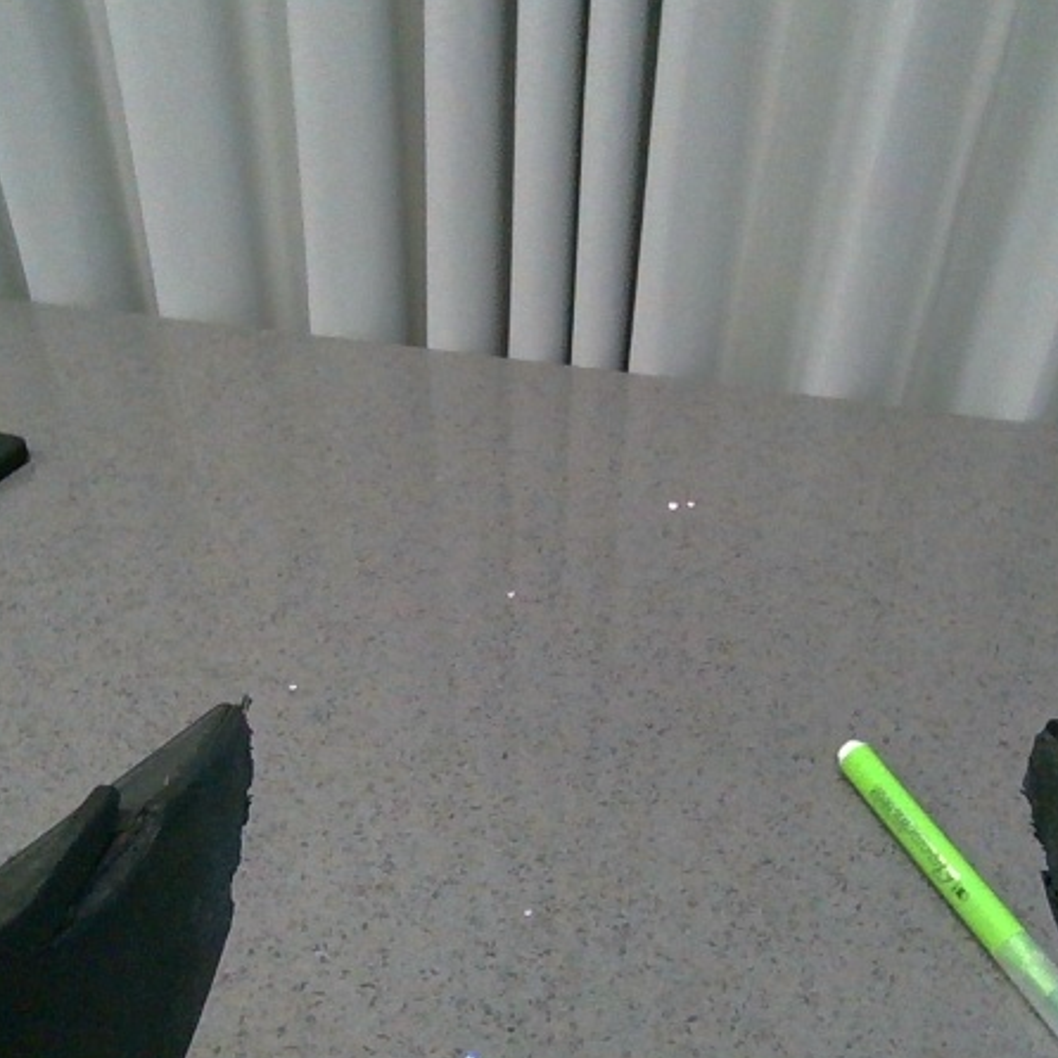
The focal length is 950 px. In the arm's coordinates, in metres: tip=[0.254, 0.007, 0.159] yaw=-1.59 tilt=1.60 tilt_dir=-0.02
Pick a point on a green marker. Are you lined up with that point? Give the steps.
Green marker: at (959, 886)
Where the gripper would land if it went straight down: below the picture
Gap right in the picture ≈ 0.150 m
Gap up in the picture ≈ 0.163 m
Picture right, in the arm's axes = (cos(yaw), sin(yaw)) = (cos(-1.59), sin(-1.59)) = (-0.019, -1.000)
Picture up, in the arm's axes = (-sin(yaw), cos(yaw)) = (1.000, -0.019)
Move = gap right * picture right + gap up * picture up = 0.150 * (-0.019, -1.000) + 0.163 * (1.000, -0.019) = (0.160, -0.153) m
New position = tip + move = (0.254, 0.007) + (0.160, -0.153) = (0.414, -0.146) m
Distance to move = sqrt(0.160^2 + (-0.153)^2) = 0.221 m
Lined up (within 0.02 m)? 0.221 >= 0.02, so no
